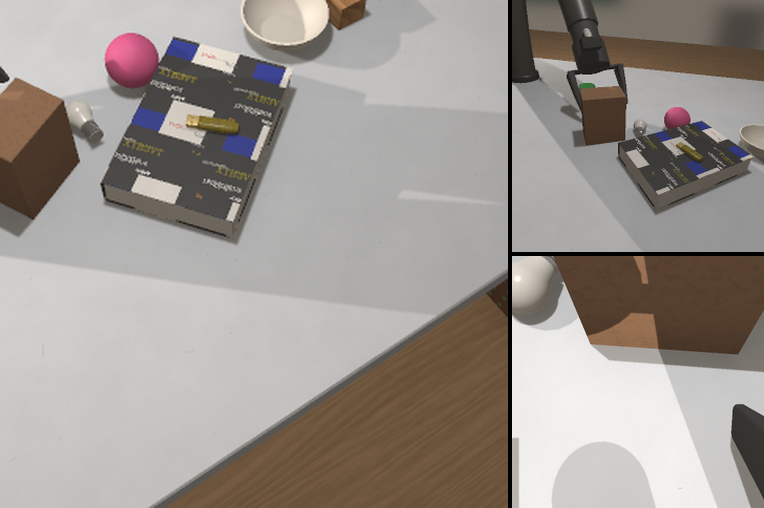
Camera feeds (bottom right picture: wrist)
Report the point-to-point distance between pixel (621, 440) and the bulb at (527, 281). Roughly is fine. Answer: 9 cm
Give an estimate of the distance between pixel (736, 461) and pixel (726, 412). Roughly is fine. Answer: 2 cm
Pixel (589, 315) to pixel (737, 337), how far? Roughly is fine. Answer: 7 cm
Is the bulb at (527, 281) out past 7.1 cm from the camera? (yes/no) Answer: yes
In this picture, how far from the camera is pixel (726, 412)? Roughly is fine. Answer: 15 cm
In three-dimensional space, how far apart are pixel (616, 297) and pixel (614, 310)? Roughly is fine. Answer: 1 cm
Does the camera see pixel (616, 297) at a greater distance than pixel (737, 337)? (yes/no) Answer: no
